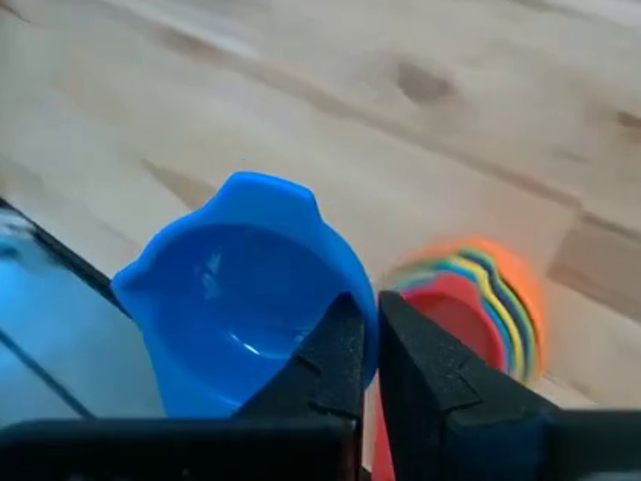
deeper of the spot at 495,188 and the spot at 38,287 = the spot at 38,287
point-to-point distance the spot at 339,327–the spot at 251,72 = 10.8 inches
nearer of the spot at 388,58 and the spot at 339,327 = the spot at 339,327
closer: the spot at 492,100 or the spot at 124,154 = the spot at 492,100
distance from the spot at 388,58 to the spot at 495,188 = 3.7 inches
depth reading for the spot at 251,72 = 12.8 inches
the spot at 38,287 to the spot at 124,154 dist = 8.5 inches
